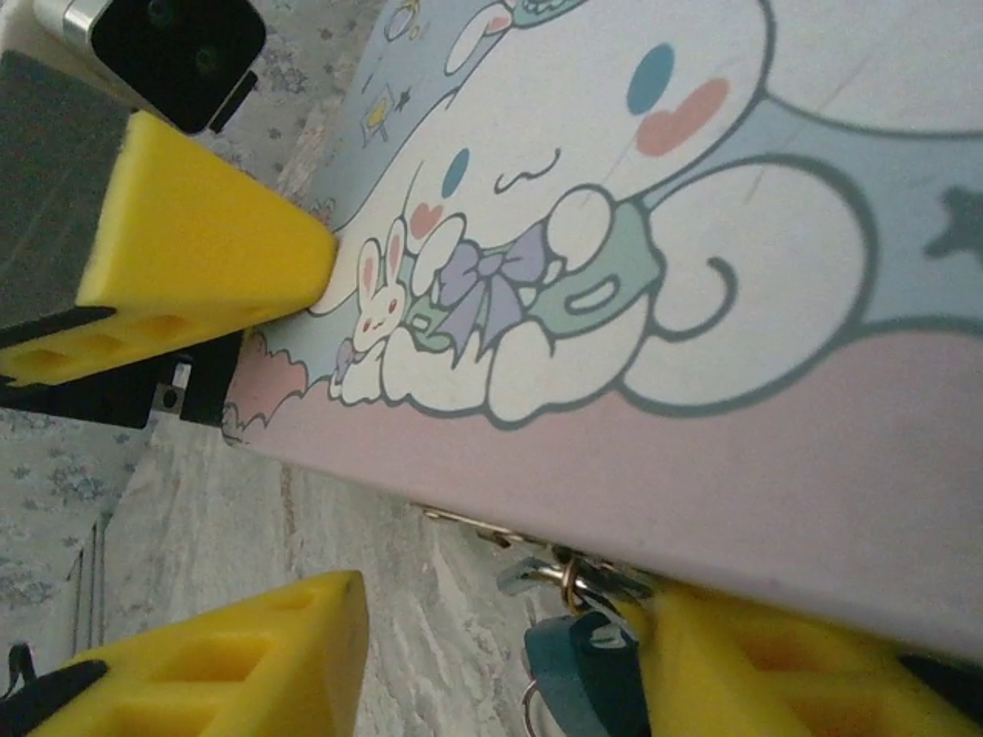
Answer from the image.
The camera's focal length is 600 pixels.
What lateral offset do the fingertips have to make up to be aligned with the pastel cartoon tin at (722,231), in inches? Right: 0.6 inches
